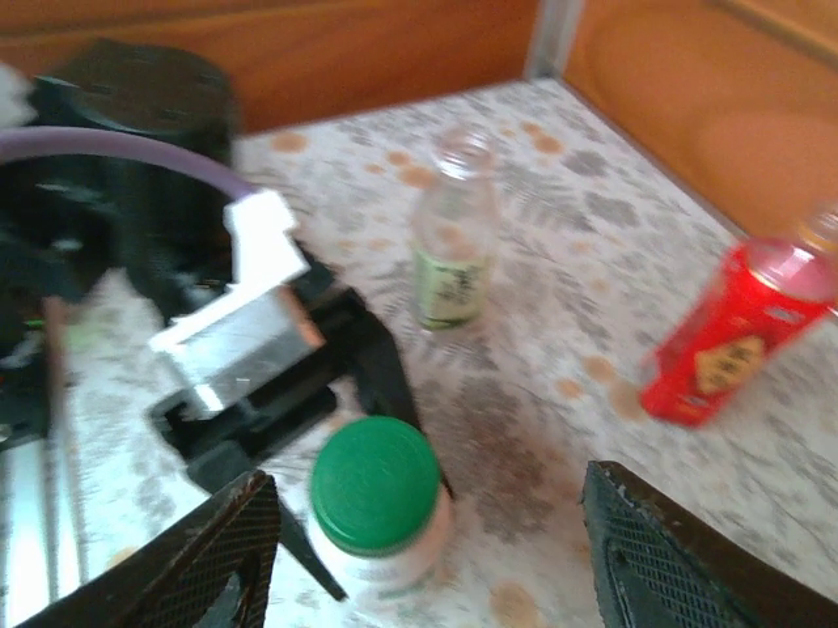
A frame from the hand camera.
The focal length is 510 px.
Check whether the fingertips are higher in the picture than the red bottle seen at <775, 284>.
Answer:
no
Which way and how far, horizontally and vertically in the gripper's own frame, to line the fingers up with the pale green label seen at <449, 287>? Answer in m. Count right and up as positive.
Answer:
[+0.019, -0.088]
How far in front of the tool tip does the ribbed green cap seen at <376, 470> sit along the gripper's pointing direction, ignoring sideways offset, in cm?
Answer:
4.0
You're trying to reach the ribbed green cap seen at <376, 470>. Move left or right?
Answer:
left
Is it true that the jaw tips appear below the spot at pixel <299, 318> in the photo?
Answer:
yes
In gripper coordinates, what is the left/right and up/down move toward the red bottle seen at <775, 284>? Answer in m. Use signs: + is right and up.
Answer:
[+0.214, -0.049]
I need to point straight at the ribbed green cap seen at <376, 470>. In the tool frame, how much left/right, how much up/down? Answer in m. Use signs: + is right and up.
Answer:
[-0.015, -0.033]
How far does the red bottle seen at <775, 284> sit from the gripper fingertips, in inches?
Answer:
12.1
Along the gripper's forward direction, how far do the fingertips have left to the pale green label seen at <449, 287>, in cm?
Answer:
30.0
